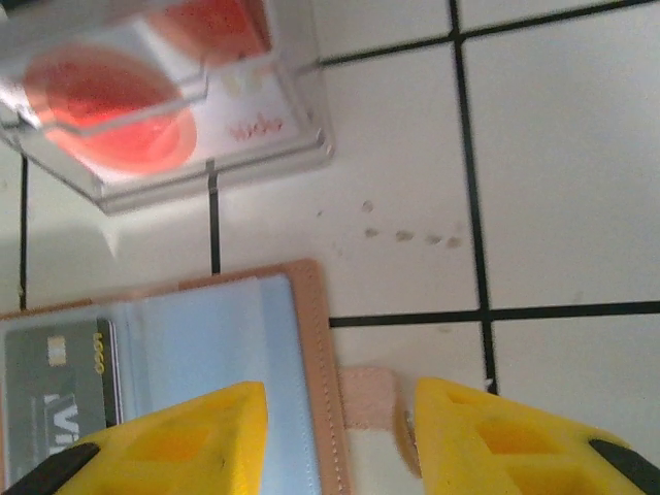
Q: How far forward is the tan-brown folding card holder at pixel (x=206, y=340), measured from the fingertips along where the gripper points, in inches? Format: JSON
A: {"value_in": 2.2}
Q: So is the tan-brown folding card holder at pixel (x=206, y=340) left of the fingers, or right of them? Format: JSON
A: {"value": "left"}
